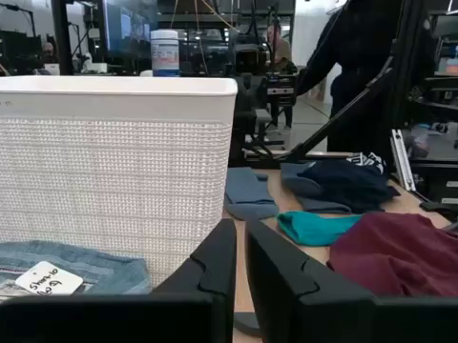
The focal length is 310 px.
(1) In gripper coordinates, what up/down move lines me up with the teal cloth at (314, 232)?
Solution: Down 17.6 centimeters
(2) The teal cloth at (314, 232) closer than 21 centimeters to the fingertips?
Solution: Nope
